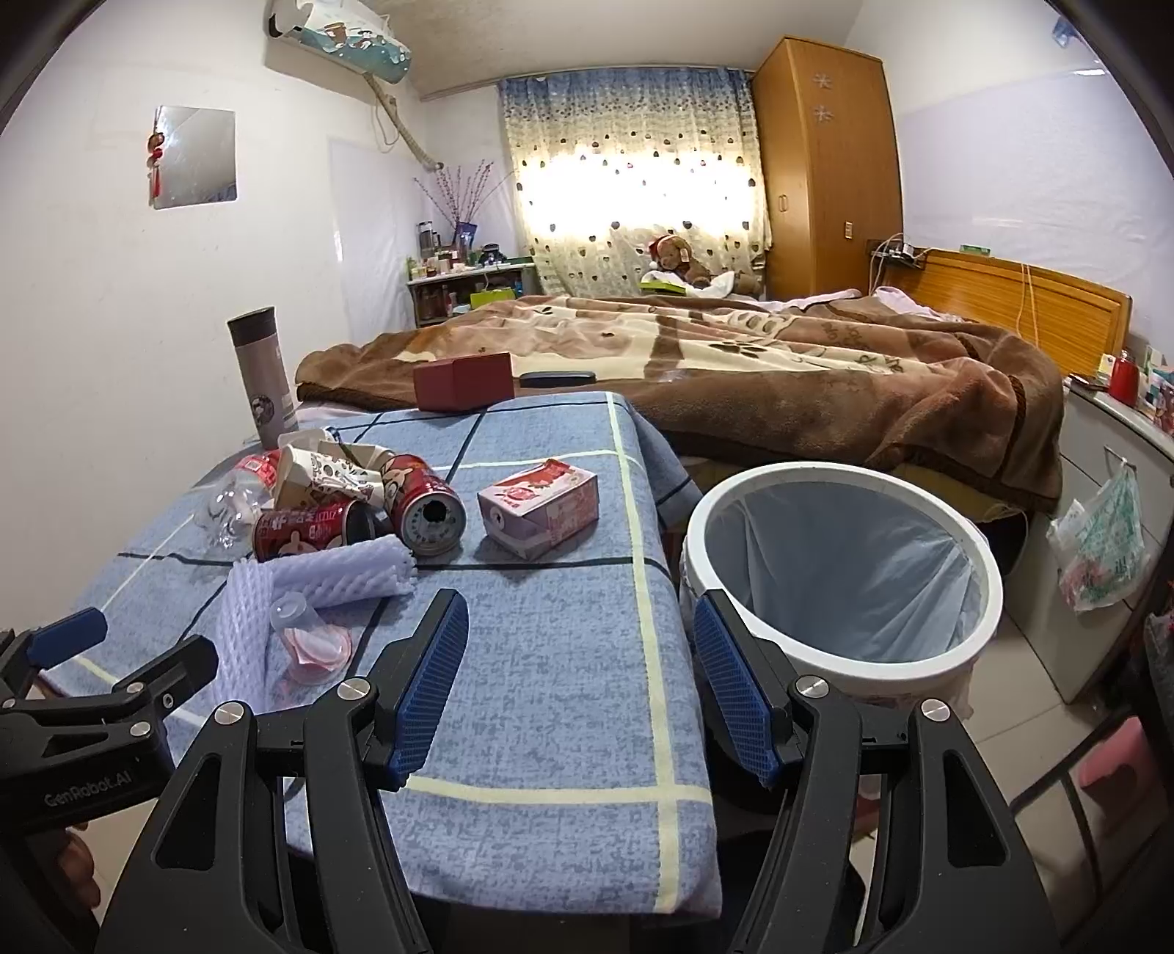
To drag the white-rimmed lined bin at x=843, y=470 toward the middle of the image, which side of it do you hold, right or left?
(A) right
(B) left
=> (B) left
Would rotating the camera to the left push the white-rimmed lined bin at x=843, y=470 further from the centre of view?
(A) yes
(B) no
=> (A) yes
